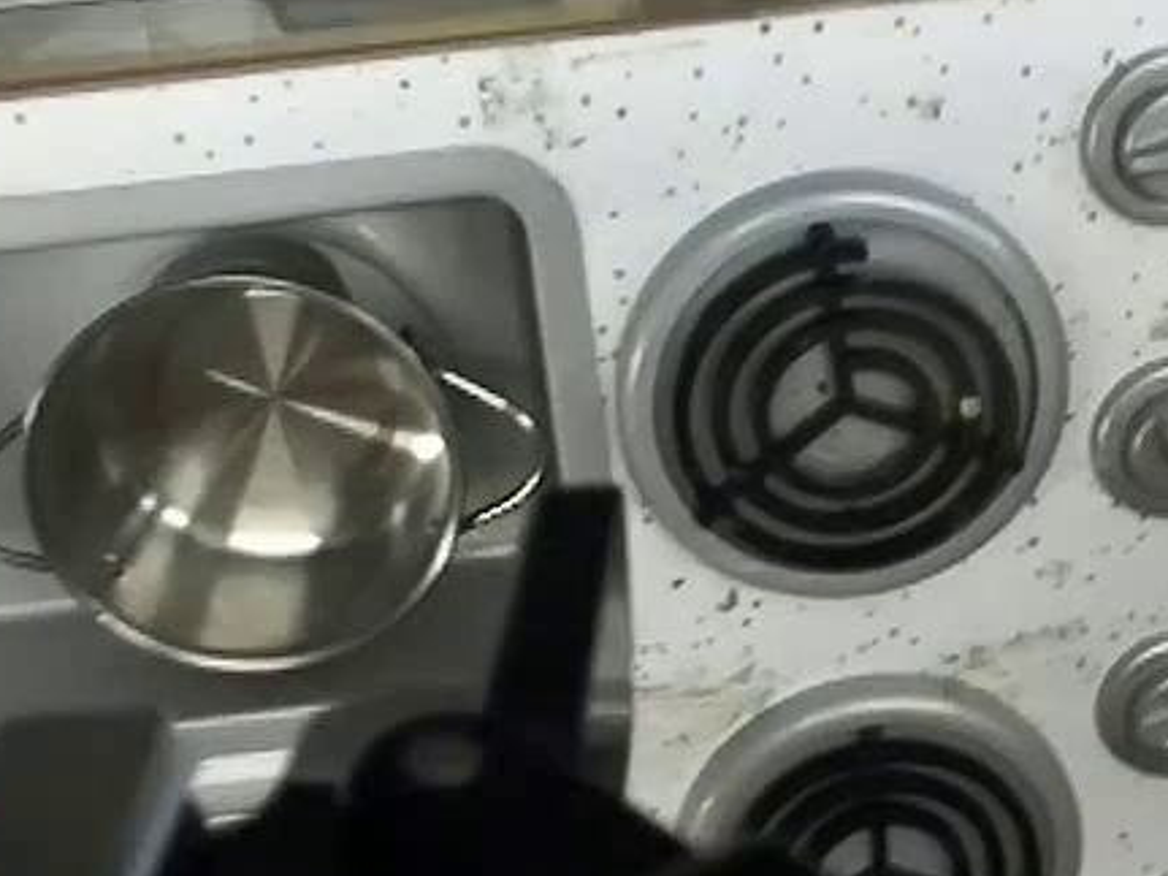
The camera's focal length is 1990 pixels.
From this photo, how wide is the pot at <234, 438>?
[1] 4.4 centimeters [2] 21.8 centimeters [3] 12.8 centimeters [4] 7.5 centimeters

3

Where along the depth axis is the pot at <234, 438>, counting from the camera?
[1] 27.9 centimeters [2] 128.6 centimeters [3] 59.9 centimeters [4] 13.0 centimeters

3

